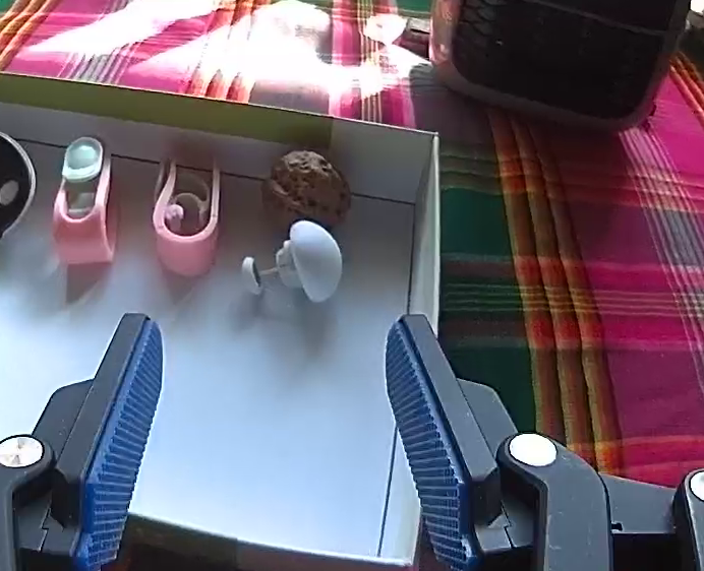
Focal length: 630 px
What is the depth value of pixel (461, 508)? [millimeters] 79
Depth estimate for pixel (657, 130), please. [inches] 12.0
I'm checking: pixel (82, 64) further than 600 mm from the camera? no
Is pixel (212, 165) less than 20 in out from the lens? yes
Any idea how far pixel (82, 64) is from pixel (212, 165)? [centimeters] 12.0
